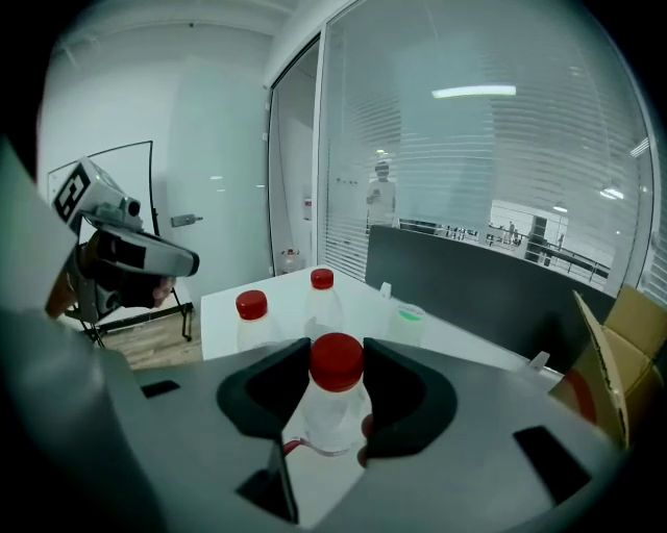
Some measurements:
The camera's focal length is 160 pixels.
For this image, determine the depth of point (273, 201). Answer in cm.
157.3 cm.

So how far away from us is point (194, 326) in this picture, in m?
1.163 m.

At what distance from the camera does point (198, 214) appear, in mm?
1012 mm.

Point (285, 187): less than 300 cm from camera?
Yes.

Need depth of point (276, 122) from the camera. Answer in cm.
142.7 cm.

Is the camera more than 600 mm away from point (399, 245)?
No.

